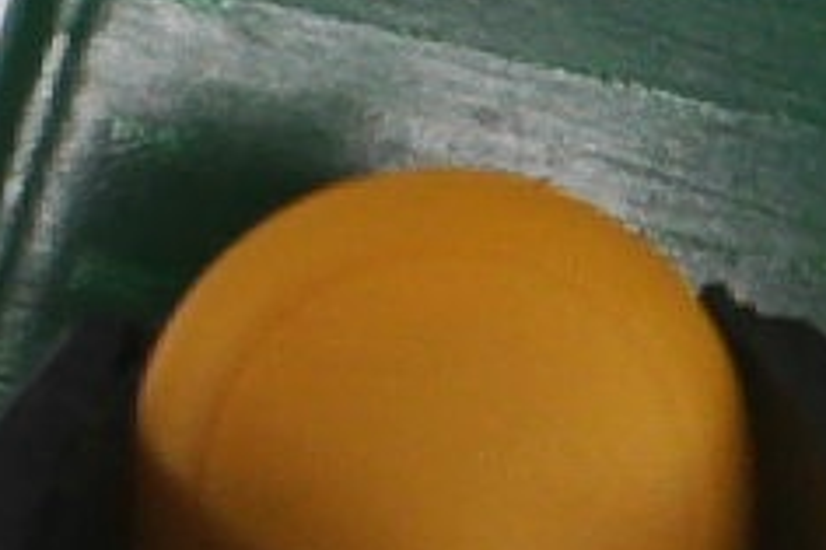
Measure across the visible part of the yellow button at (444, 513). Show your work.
True size ≈ 3.8 cm
Opposite edges: (138, 513), (747, 513)
Apparent size = 747 - 138 = 609 px
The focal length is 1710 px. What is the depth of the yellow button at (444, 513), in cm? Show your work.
Distance = focal length * true size / apparent size = 1710 * 3.8 / 609 = 10.7 cm
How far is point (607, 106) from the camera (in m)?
0.182
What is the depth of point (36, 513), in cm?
9.1
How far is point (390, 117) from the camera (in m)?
0.180
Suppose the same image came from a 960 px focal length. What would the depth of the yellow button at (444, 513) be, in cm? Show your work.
Distance = focal length * true size / apparent size = 960 * 3.8 / 609 = 6.0 cm
